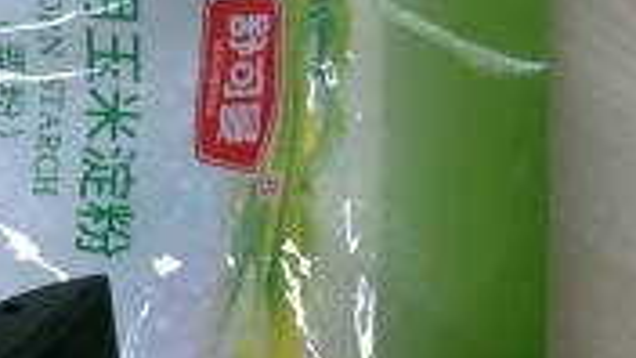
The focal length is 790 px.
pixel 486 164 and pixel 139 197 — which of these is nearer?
pixel 486 164

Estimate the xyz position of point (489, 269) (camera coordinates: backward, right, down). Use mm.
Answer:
(-143, 32, 17)

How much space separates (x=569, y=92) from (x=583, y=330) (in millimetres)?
54

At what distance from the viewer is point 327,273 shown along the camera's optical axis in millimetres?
145

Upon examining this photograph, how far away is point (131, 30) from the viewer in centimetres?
17.1

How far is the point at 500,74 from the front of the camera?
5.96 inches

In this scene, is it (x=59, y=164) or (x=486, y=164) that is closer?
(x=486, y=164)

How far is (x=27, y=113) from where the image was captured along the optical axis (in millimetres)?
170

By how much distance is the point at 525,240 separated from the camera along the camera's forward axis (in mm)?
146

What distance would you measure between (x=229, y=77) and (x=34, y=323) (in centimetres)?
9.4

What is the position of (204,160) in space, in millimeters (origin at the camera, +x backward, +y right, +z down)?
(-166, -22, -3)

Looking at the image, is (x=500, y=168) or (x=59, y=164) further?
(x=59, y=164)

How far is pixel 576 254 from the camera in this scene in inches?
6.31

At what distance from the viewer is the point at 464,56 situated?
151mm

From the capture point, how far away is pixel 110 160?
0.169 metres

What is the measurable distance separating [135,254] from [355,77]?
0.189 feet

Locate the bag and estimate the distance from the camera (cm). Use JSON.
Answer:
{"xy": [117, 128], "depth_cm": 17.0}

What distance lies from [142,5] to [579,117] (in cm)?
9.6
